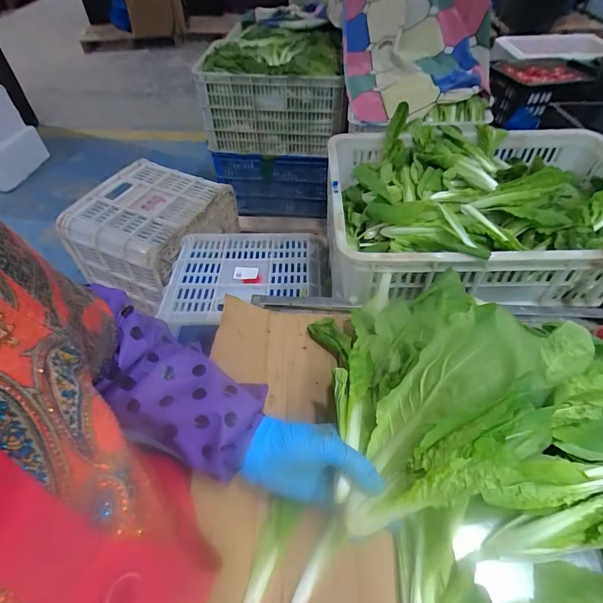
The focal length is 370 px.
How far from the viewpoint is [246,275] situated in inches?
36.93

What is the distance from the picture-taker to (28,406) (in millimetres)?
170

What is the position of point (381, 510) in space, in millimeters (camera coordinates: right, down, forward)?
(64, 165, 296)

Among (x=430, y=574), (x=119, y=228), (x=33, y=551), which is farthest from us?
(x=119, y=228)

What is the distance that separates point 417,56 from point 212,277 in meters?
0.982

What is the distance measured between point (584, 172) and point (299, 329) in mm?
785

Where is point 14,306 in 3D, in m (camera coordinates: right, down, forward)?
(-0.144, 0.003, 0.187)

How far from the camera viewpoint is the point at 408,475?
0.296 m

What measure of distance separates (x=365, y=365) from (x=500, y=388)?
0.141 m

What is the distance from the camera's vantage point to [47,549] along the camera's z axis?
0.501 feet

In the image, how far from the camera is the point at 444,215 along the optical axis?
0.659 metres

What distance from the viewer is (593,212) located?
2.358ft

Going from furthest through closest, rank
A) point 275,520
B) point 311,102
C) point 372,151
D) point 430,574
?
point 311,102
point 372,151
point 275,520
point 430,574

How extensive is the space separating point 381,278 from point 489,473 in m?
0.414

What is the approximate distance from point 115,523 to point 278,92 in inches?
53.87

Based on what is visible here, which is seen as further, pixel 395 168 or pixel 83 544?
pixel 395 168

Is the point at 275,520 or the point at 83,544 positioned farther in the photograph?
the point at 275,520

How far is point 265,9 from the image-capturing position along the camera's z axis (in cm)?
158.7

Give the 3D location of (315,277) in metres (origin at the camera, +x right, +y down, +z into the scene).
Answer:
(0.033, -0.059, 0.899)

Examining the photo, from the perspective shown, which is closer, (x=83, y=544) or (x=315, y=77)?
(x=83, y=544)

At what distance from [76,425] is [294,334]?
1.252 ft

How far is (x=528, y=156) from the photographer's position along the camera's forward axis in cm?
86.1

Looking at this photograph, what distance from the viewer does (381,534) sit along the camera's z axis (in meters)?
0.376
